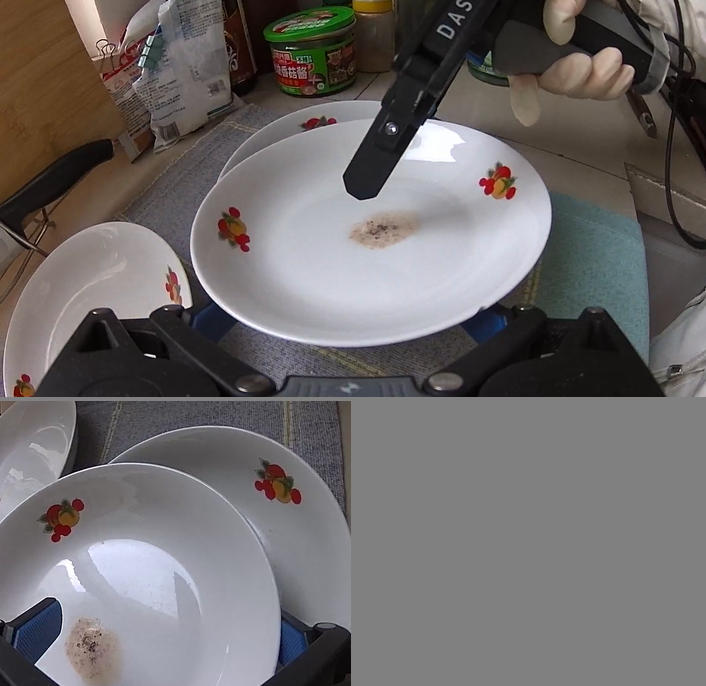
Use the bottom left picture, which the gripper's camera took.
Which of point x=232, y=553 and the white fruit-print plate at pixel x=153, y=532 is at the front, depth-wise? Answer: Point x=232, y=553 is nearer.
Between point x=230, y=476 and point x=38, y=415, which is nearer the lens? Answer: That would be point x=230, y=476.
Give me the range from the camera to point x=127, y=496. Answer: 16.6 centimetres from the camera.
is the camera less than 9 centimetres away from point x=196, y=572
Write 1 for yes and 0 for no. Answer: 0
Are the camera and point x=287, y=580 more than 7.6 centimetres apart? Write 1 for yes and 0 for no. Answer: 1
does point x=130, y=495 exceed 7 centimetres in distance from the camera
Write 1 for yes and 0 for no. Answer: 1
